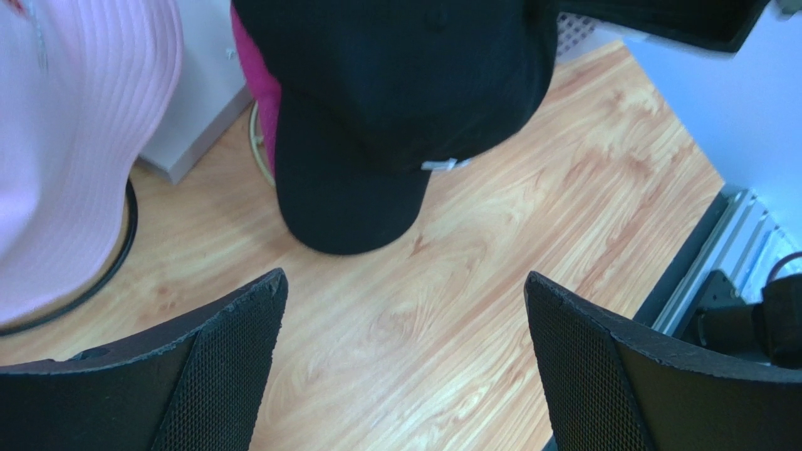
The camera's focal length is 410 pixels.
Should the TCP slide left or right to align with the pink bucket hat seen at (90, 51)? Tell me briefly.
The answer is left.
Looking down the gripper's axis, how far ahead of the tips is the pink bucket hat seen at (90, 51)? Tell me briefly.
3.3 in from the fingertips.
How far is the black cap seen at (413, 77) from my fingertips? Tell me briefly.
Roughly 3.2 in.
